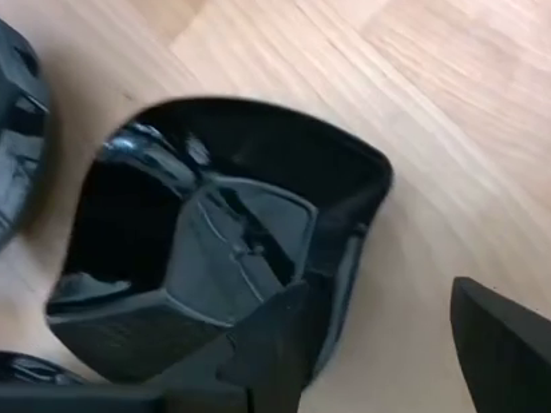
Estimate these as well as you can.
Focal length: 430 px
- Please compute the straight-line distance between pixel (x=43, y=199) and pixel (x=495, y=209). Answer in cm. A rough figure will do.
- 17 cm.
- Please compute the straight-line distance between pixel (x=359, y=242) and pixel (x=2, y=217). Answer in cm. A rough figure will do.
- 13 cm.
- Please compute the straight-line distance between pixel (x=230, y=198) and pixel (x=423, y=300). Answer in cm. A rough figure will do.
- 6 cm.
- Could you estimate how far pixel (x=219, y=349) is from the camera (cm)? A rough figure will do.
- 7 cm.
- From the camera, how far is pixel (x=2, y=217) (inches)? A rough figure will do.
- 7 in.
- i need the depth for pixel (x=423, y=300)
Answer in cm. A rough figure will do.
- 11 cm.
